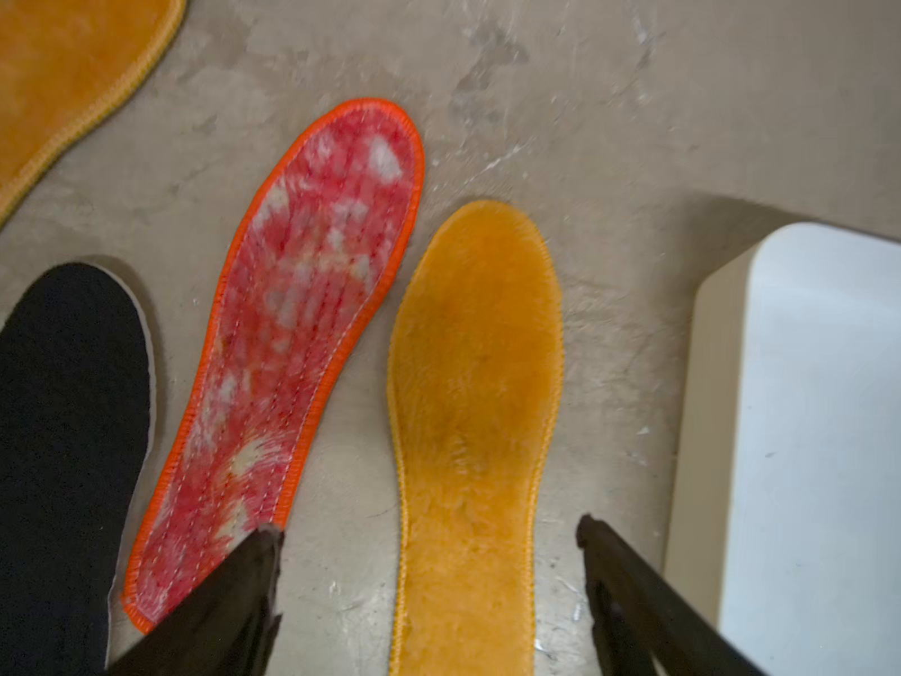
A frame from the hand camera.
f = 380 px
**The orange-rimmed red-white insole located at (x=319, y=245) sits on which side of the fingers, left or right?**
left

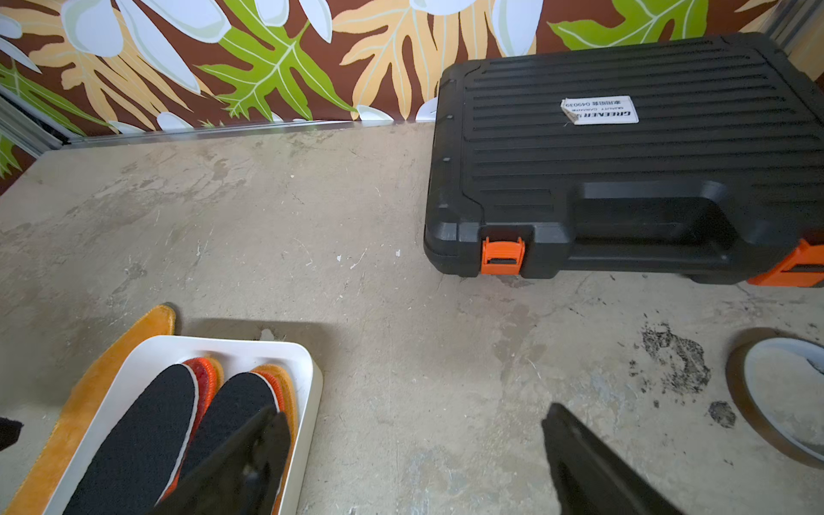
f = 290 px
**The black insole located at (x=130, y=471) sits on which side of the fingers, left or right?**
left

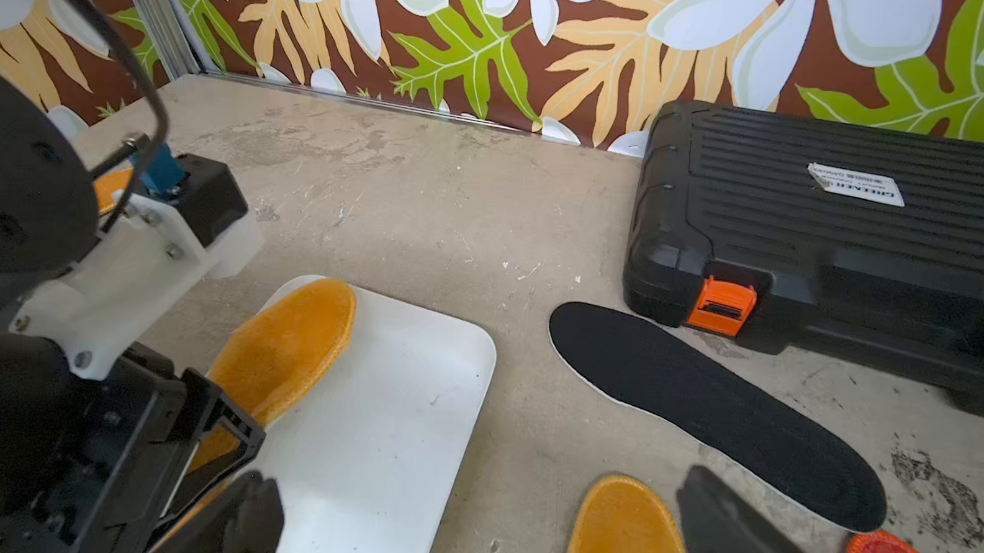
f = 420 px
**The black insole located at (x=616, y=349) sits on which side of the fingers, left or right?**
right

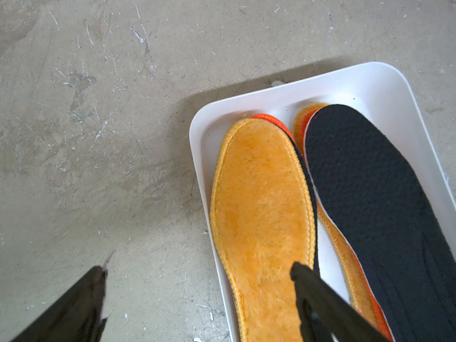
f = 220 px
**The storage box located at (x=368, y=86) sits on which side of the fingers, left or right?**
right

